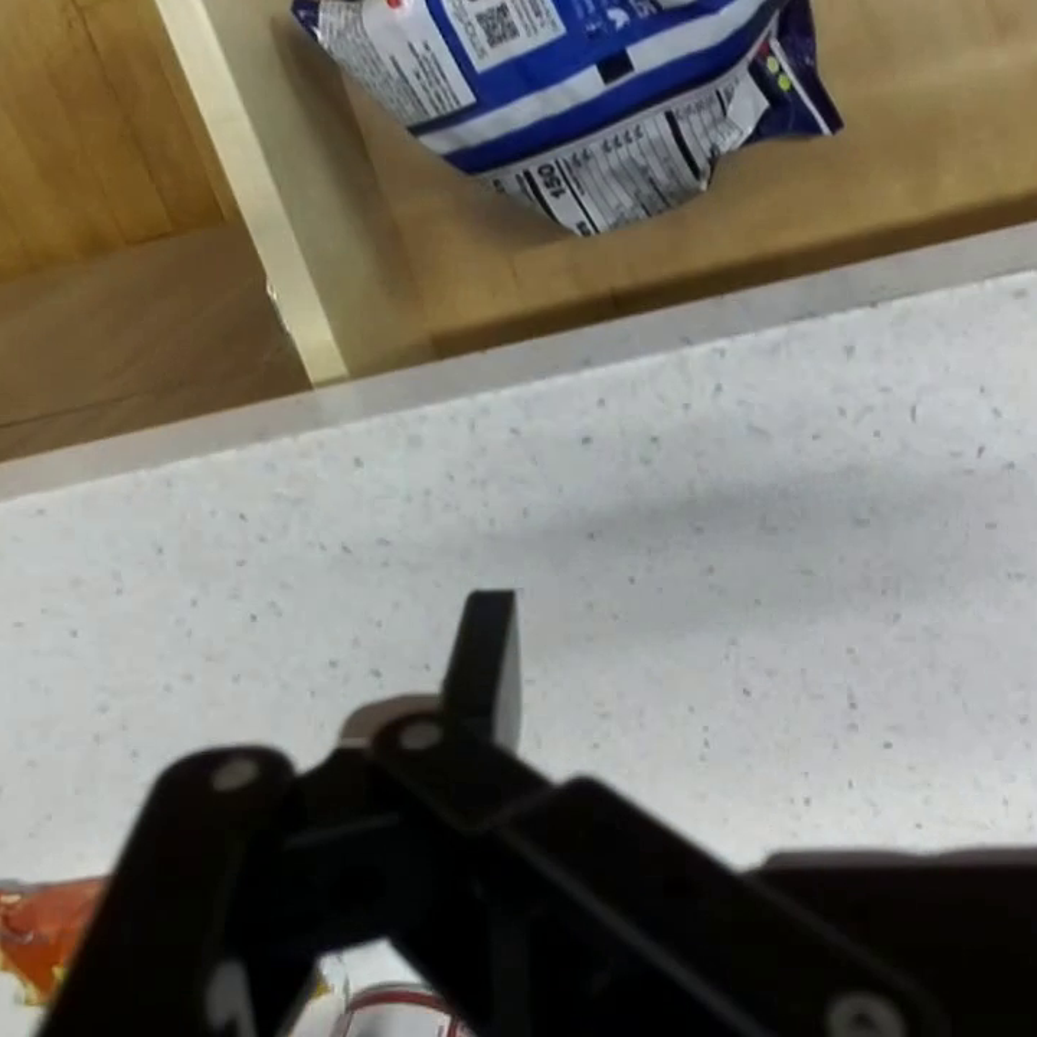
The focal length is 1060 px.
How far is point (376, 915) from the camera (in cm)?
11.8
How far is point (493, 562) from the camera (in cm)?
27.4
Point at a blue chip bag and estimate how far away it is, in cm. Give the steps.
Pixel: (584, 98)
Edges: (398, 118), (840, 118)
Size in the image = 840 − 398 = 442 px
True size ≈ 14.1 cm
Depth = focal length × true size ÷ size in the image = 1060 × 14.1 ÷ 442 = 33.8 cm
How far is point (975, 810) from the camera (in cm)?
30.0
